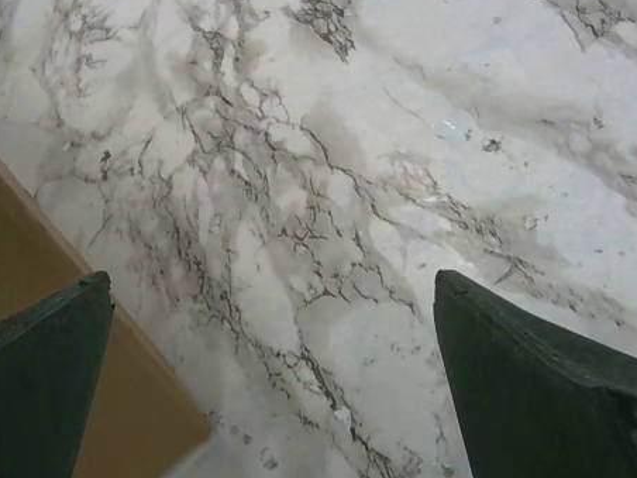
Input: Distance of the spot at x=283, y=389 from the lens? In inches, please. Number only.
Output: 9.6
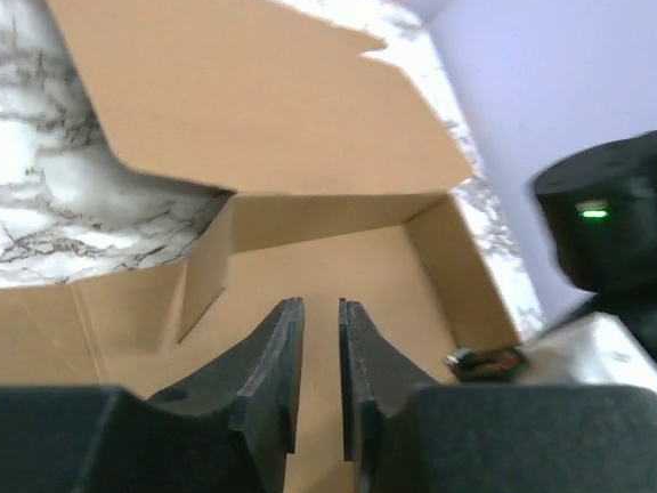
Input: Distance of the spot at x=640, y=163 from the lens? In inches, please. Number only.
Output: 7.7
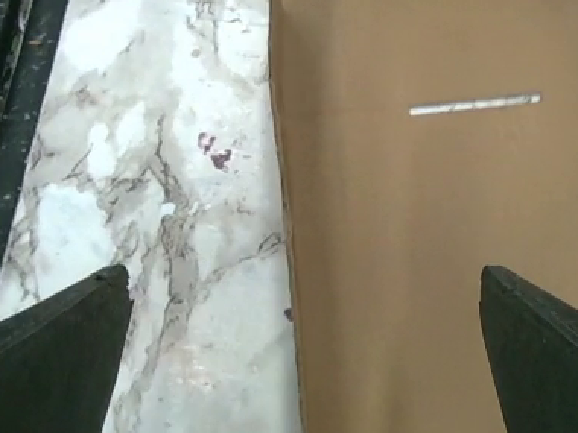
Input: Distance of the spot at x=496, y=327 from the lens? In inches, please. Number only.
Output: 5.2
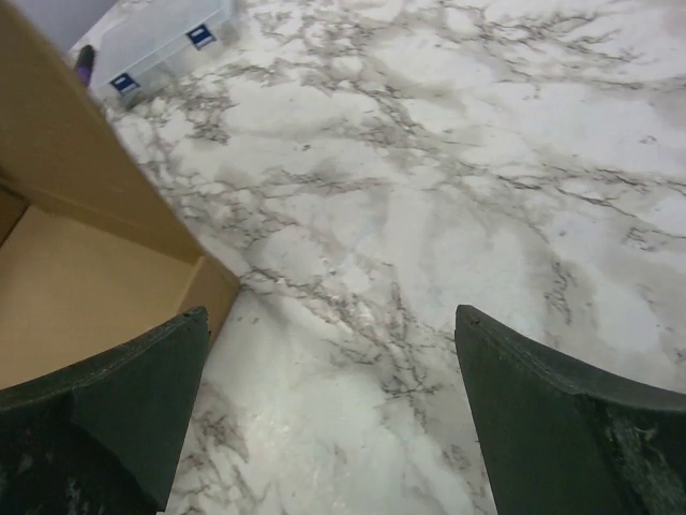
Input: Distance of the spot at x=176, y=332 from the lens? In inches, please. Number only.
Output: 4.7
